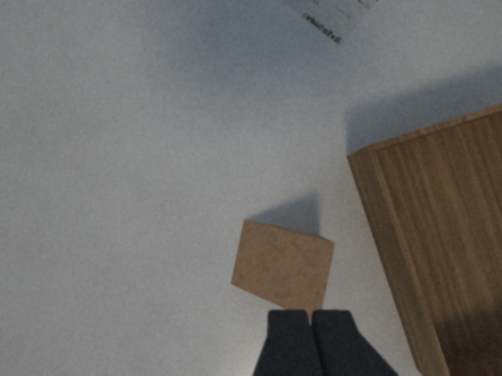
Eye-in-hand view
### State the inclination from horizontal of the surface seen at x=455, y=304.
Roughly 0°

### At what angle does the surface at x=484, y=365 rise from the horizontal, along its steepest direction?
Roughly 90°

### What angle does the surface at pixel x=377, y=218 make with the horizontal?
Roughly 90°

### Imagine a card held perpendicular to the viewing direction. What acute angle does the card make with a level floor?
Roughly 3°

